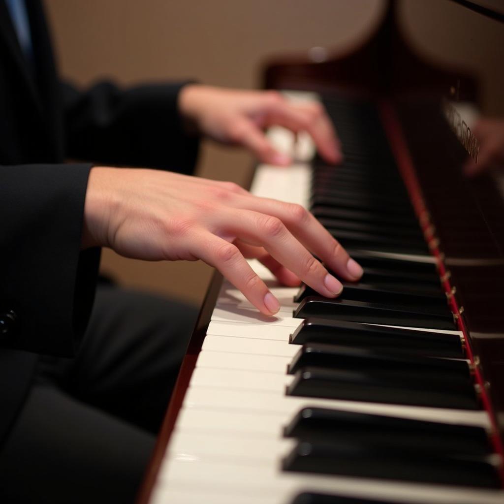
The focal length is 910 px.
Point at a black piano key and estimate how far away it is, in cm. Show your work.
Location: (390, 464)
Endpoints: (287, 455), (497, 475)
Span in the image = sqrt((497 - 287)^2 + (475 - 455)^2) = 211 px
True span ≈ 9.3 cm
Distance = focal length * true span / span in the image = 910 * 9.3 / 211 = 40.1 cm
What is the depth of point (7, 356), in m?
0.564
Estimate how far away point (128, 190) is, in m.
0.513
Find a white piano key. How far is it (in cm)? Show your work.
Location: (299, 403)
Endpoints: (186, 395), (488, 418)
Span in the image = sqrt((488 - 186)^2 + (418 - 395)^2) = 303 px
True span ≈ 14.5 cm
Distance = focal length * true span / span in the image = 910 * 14.5 / 303 = 43.5 cm
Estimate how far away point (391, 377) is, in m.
0.452
